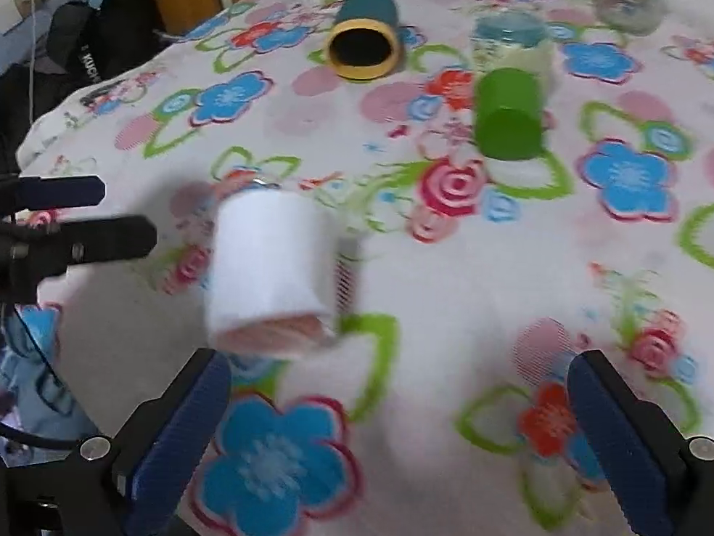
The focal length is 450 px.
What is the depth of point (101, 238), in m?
0.163
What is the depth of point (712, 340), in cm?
20.8
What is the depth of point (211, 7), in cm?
90.7
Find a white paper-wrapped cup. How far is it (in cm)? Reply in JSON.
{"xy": [274, 245], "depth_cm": 20.4}
